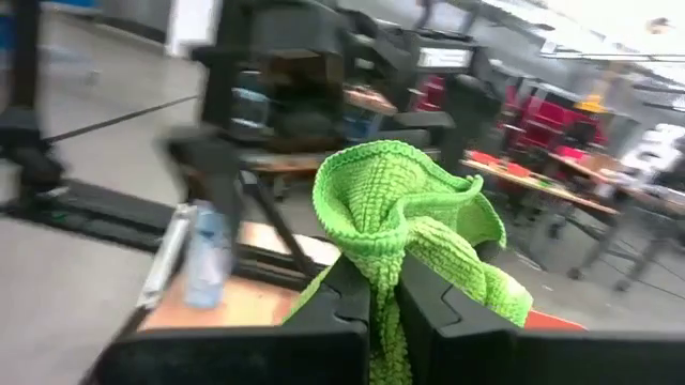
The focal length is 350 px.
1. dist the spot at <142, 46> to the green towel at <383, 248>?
6537 mm
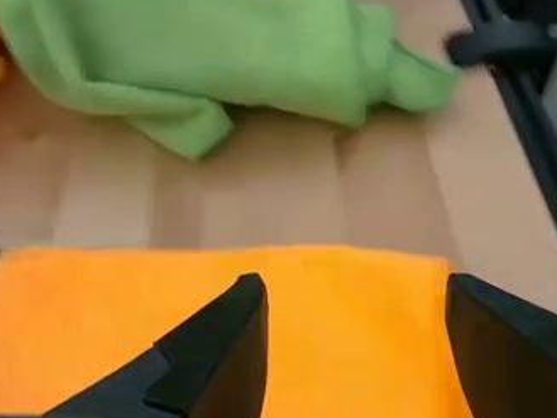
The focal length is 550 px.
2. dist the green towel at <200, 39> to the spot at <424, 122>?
121 mm
